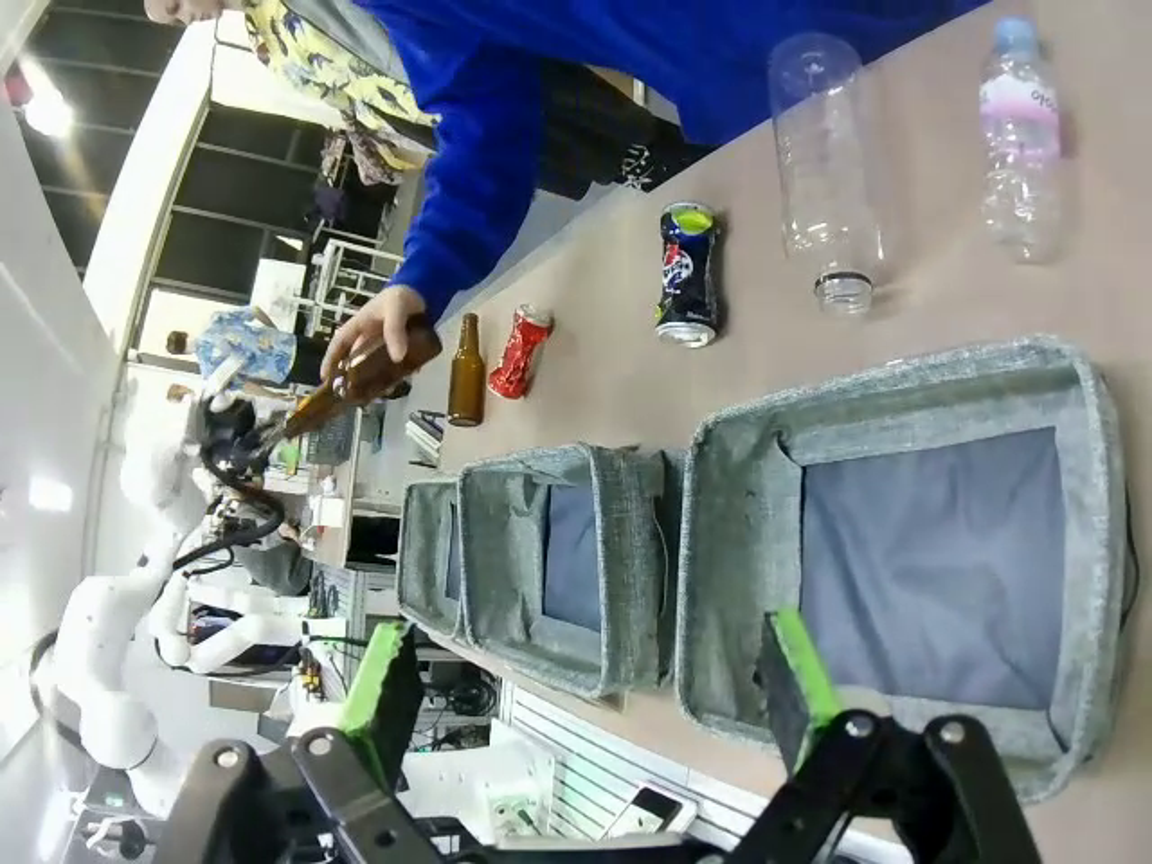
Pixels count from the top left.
Input: What's the grasp width for the dark can seen at (690, 306)? (in centimeters) Roughly is fine.
Output: 4
Input: Between the dark can seen at (690, 306) and the crushed red can seen at (530, 333), what's the distance? (in centimeters) Roughly is fine.
Output: 35
Input: Along the viewing direction, how far away is the crushed red can seen at (530, 333)? (in centimeters) Roughly is fine.
Output: 86
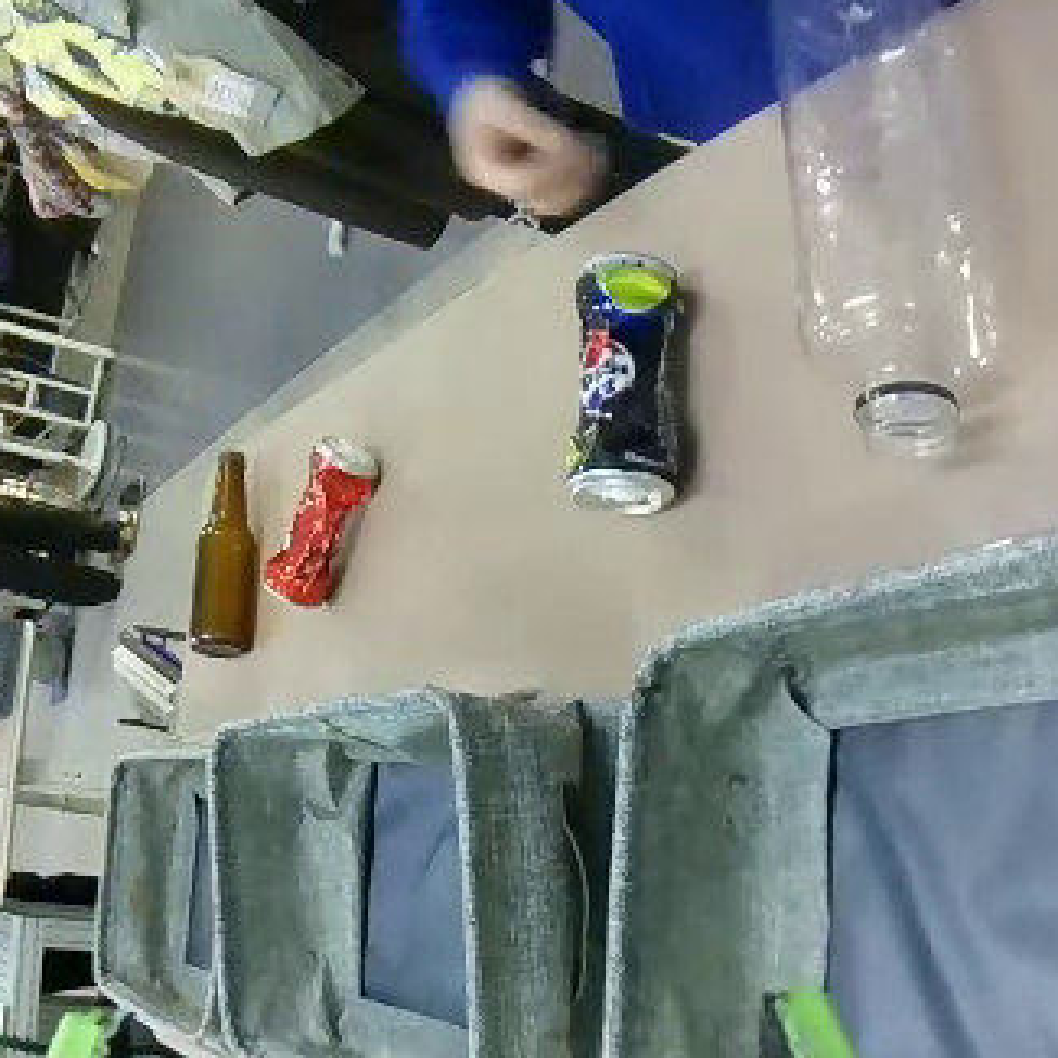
Input: Between the crushed red can seen at (340, 470) and the dark can seen at (623, 454), what's the distance? (in centimeters) Roughly is fine.
Output: 34
Input: Along the viewing direction, how far away is the dark can seen at (623, 454)? (in centimeters) Roughly is fine.
Output: 56
